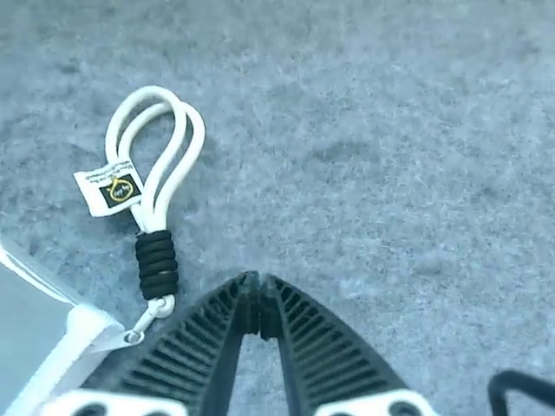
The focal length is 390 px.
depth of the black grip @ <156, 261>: 18.0 cm.
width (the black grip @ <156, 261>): 1.7 cm.
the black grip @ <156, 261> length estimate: 3.0 cm.
